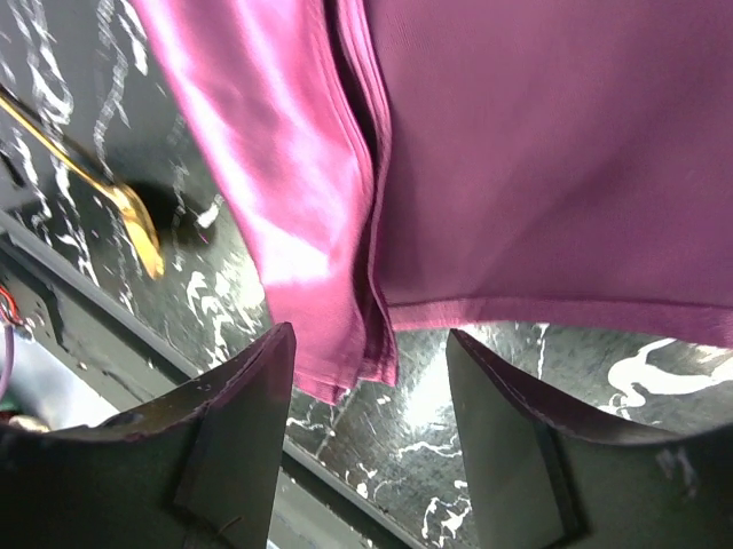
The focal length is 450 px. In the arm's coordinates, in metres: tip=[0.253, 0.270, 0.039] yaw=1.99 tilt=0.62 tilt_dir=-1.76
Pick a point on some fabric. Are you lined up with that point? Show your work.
Fabric: at (502, 159)
Spot straight below the gripper: (401, 300)
Offset right in the picture: about 0.030 m
Offset up in the picture: about 0.058 m
Picture right, in the arm's axes = (cos(yaw), sin(yaw)) = (cos(1.99), sin(1.99)) = (-0.407, 0.913)
Picture up, in the arm's axes = (-sin(yaw), cos(yaw)) = (-0.913, -0.407)
Move = offset right * picture right + offset up * picture up = 0.030 * (-0.407, 0.913) + 0.058 * (-0.913, -0.407) = (-0.065, 0.004) m
New position = tip + move = (0.253, 0.270) + (-0.065, 0.004) = (0.188, 0.274) m
Distance to move = sqrt((-0.065)^2 + 0.004^2) = 0.065 m
Lined up (within 0.02 m)? 0.065 >= 0.02, so no
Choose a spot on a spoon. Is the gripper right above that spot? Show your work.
Spoon: at (135, 217)
Spot straight below the gripper: (401, 300)
Offset right in the picture: about -0.144 m
Offset up in the picture: about 0.007 m
Picture right, in the arm's axes = (cos(yaw), sin(yaw)) = (cos(1.99), sin(1.99)) = (-0.407, 0.913)
Picture up, in the arm's axes = (-sin(yaw), cos(yaw)) = (-0.913, -0.407)
Move = offset right * picture right + offset up * picture up = -0.144 * (-0.407, 0.913) + 0.007 * (-0.913, -0.407) = (0.052, -0.134) m
New position = tip + move = (0.253, 0.270) + (0.052, -0.134) = (0.305, 0.136) m
Distance to move = sqrt(0.052^2 + (-0.134)^2) = 0.144 m
Lined up (within 0.02 m)? 0.144 >= 0.02, so no
